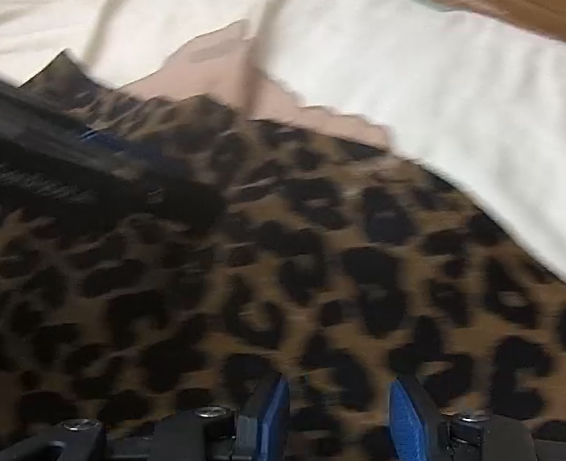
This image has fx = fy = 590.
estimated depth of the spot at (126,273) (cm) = 21
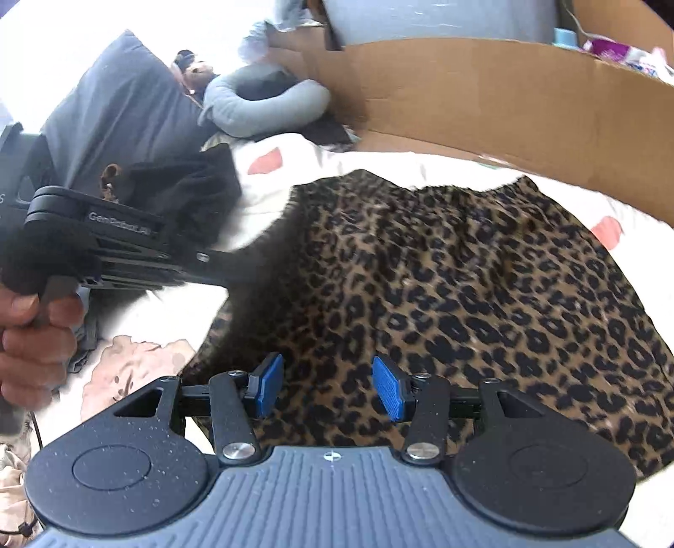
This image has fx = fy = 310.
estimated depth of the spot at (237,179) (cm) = 54
